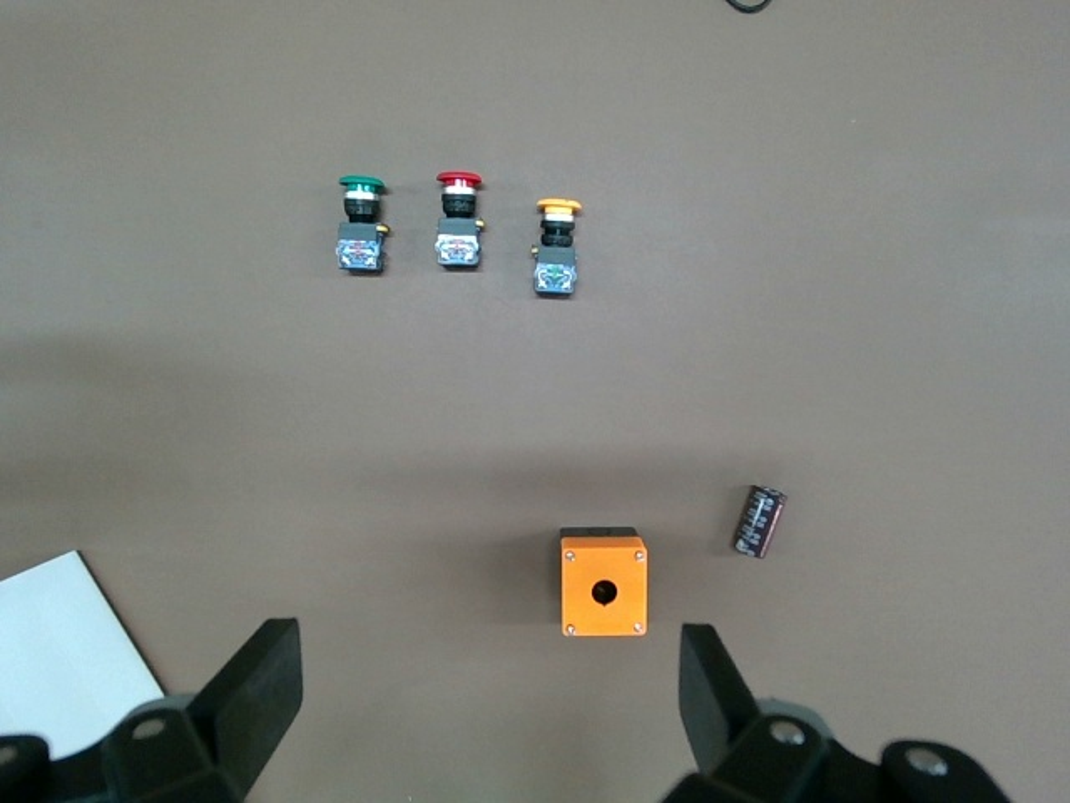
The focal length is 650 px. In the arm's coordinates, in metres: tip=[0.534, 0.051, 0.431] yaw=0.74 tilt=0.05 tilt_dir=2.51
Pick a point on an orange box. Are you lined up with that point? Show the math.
Orange box: pixel (604, 559)
Spot straight below the gripper: (527, 435)
Gap right in the image: about 0.063 m
Gap up in the image: about -0.100 m
Image right, in the arm's axes = (cos(yaw), sin(yaw)) = (cos(0.74), sin(0.74)) = (0.738, 0.674)
Image up, in the arm's axes = (-sin(yaw), cos(yaw)) = (-0.674, 0.738)
Move = gap right * image right + gap up * image up = 0.063 * (0.738, 0.674) + (-0.100) * (-0.674, 0.738) = (0.114, -0.031) m
Target = tip + move = (0.534, 0.051) + (0.114, -0.031) = (0.648, 0.020) m
Length of the move = sqrt(0.114^2 + (-0.031)^2) = 0.118 m
Lined up (within 0.02 m)? 0.118 >= 0.02, so no
